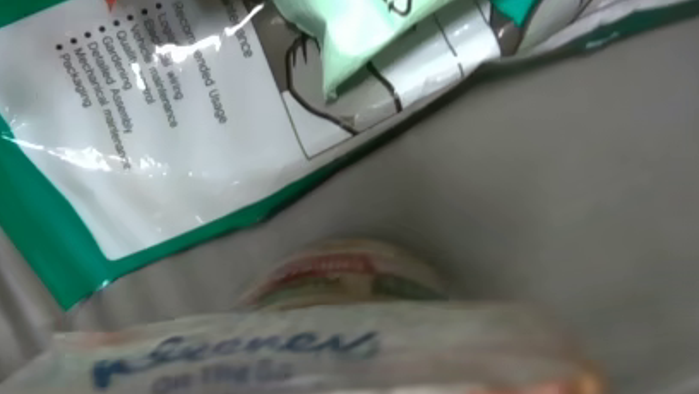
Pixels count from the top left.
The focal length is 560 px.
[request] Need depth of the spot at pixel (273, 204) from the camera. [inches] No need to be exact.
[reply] 5 inches
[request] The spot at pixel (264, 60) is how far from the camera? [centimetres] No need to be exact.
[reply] 13 centimetres
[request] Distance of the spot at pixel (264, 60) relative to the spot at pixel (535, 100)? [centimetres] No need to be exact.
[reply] 7 centimetres
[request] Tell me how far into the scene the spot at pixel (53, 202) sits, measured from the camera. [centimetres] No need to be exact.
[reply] 13 centimetres
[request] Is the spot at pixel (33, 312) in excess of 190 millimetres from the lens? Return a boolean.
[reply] false
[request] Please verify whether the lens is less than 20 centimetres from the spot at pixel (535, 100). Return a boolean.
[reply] true
